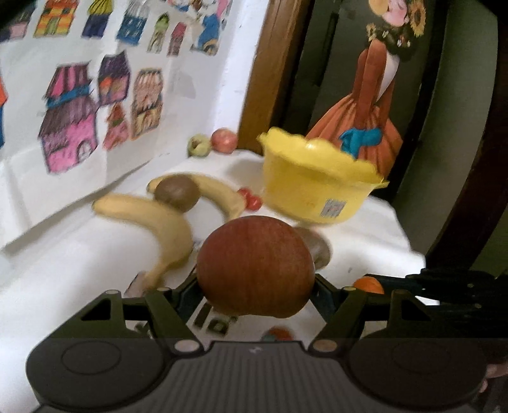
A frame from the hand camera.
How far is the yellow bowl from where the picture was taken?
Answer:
28.8 centimetres
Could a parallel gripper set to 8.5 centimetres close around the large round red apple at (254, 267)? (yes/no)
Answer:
Yes
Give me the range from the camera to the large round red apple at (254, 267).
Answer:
11.3 centimetres
